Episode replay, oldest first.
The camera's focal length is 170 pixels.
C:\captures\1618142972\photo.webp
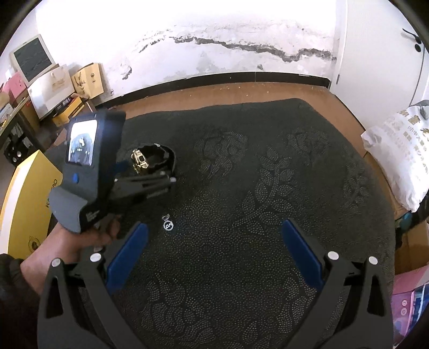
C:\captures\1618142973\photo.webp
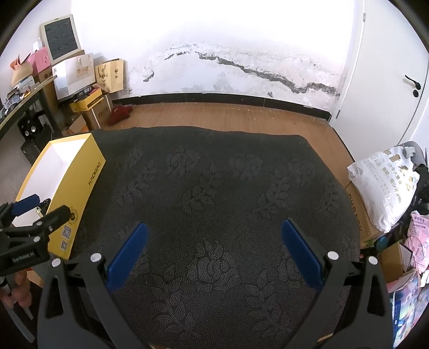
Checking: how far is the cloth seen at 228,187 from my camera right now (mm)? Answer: The depth is 369mm.
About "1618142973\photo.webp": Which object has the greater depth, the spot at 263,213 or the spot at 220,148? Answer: The spot at 220,148 lies farther out.
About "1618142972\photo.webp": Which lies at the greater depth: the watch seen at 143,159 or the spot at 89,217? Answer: The watch seen at 143,159 is farther.
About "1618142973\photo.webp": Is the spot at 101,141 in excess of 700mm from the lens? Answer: no
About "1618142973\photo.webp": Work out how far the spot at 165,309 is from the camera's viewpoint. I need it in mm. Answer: It's about 203mm away.
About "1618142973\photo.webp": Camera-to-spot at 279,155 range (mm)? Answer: Maybe 442mm.
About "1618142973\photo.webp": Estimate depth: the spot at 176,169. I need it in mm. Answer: Close to 399mm.
